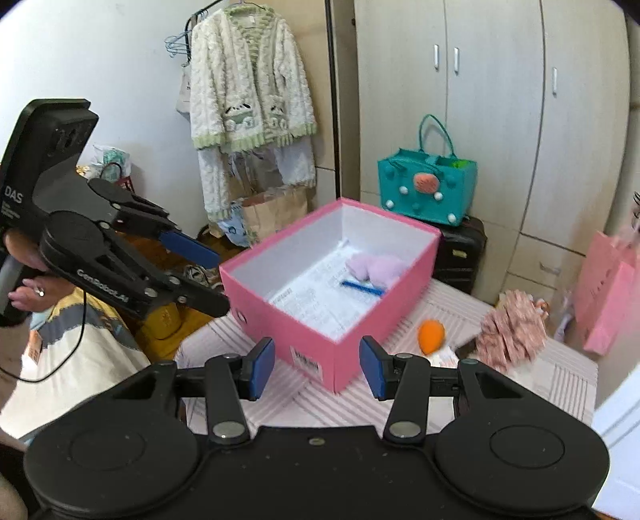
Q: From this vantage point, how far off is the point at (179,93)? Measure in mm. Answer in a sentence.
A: That's 1302 millimetres.
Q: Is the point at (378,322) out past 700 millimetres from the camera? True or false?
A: False
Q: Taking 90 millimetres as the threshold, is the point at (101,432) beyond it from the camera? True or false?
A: False
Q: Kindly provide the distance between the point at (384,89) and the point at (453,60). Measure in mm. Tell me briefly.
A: Around 298 millimetres.
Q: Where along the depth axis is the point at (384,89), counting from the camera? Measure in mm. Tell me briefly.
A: Roughly 945 millimetres from the viewpoint.
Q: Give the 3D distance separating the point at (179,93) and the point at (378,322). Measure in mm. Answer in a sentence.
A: My estimate is 1663 millimetres.
